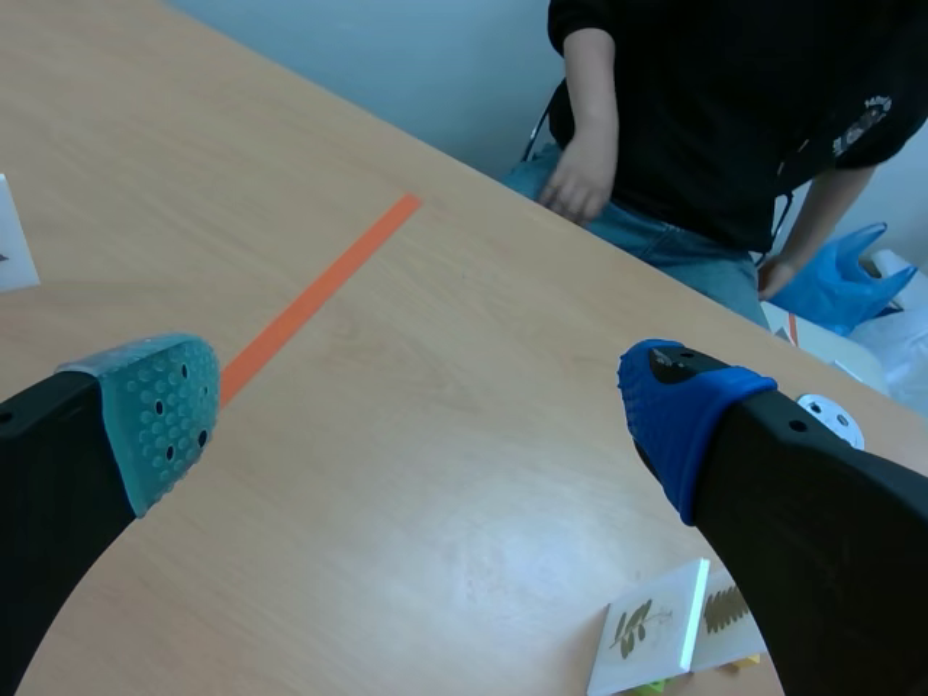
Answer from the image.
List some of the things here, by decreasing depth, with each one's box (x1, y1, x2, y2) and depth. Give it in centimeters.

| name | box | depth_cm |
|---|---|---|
| blue plastic bag | [771, 223, 916, 335] | 158.6 |
| white round disc | [798, 394, 864, 450] | 55.8 |
| orange tape strip | [220, 194, 420, 407] | 41.2 |
| white card with leaf | [587, 560, 709, 696] | 31.2 |
| white card with leaf | [690, 568, 767, 671] | 30.1 |

